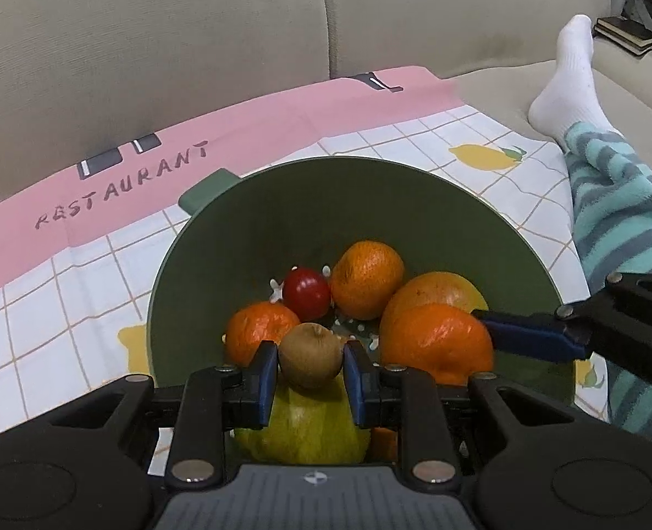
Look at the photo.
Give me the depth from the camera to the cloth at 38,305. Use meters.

The depth is 0.235 m.

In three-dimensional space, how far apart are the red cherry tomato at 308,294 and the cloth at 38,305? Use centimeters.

Straight line: 19.0 cm.

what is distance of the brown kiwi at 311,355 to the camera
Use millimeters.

It's about 142 mm away.

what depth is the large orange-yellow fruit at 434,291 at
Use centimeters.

The depth is 21.1 cm.

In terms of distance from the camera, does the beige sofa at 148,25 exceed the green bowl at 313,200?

Yes.

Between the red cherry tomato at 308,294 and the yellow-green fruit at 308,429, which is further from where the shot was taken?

The red cherry tomato, I'd say.

